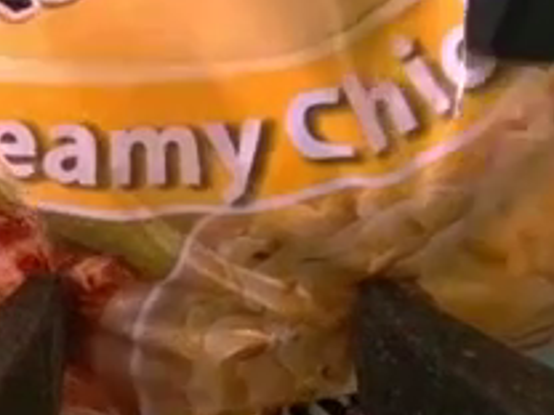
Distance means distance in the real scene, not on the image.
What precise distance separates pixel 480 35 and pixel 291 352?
0.132 feet

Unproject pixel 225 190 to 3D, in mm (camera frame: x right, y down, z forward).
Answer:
(-6, -2, 94)

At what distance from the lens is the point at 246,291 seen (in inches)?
3.86

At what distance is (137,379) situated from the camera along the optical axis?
9.8 cm

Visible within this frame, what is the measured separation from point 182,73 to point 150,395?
0.121ft

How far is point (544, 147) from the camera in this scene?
0.322 feet

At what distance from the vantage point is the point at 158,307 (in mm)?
96

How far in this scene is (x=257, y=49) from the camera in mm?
90

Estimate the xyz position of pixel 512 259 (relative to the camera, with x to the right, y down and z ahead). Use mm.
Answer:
(26, 6, 104)

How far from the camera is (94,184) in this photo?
0.092 m

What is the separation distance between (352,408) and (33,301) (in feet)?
0.138

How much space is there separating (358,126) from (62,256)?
0.036 meters

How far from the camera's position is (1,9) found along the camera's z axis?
0.087m

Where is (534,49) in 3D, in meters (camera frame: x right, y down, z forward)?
(0.025, -0.016, 0.090)

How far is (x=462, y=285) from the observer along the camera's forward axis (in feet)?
0.347

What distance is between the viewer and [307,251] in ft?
0.321
